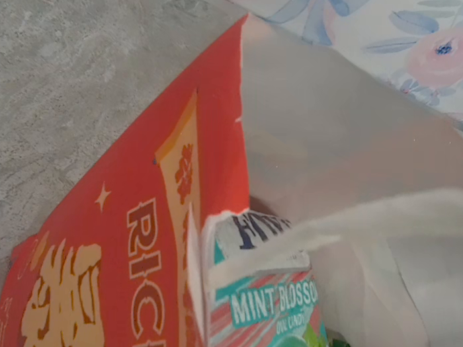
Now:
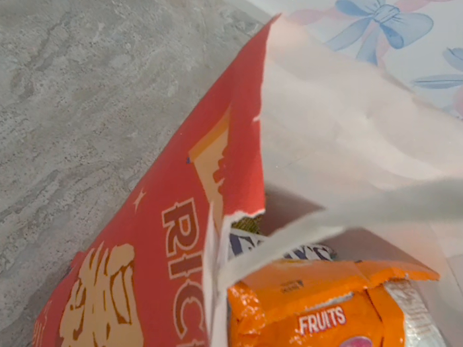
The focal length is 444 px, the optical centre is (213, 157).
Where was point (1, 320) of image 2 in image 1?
out of view
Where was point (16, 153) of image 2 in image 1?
out of view
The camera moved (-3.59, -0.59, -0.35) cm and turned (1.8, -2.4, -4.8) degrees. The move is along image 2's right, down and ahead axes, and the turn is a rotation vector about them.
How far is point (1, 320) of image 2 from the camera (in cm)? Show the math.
Same point in image 1: out of view, so can't triangulate
Estimated depth: about 28.6 cm
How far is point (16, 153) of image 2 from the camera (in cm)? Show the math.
Same point in image 1: out of view, so can't triangulate
Estimated depth: about 32.9 cm
